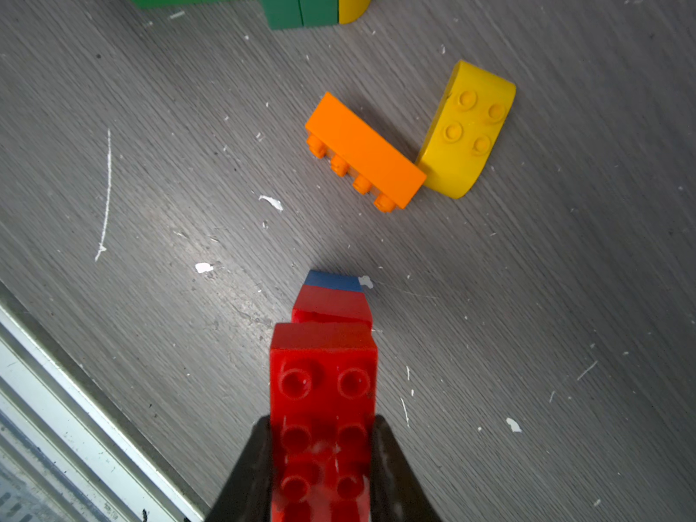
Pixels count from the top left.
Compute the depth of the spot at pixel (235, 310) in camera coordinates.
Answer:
~18.6 cm
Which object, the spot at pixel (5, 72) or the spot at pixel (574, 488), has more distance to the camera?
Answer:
the spot at pixel (574, 488)
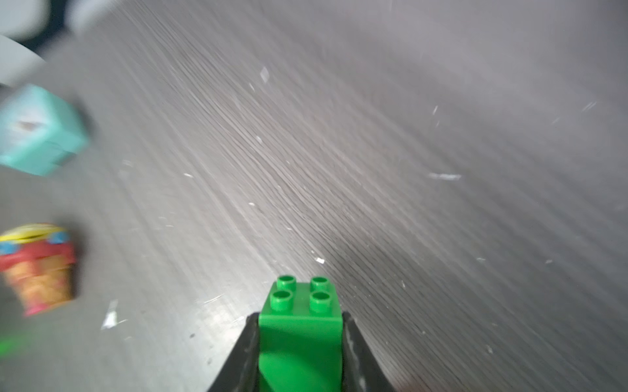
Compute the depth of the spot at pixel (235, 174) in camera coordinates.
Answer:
~20.3 cm
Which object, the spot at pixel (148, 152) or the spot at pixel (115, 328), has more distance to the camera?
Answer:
the spot at pixel (148, 152)
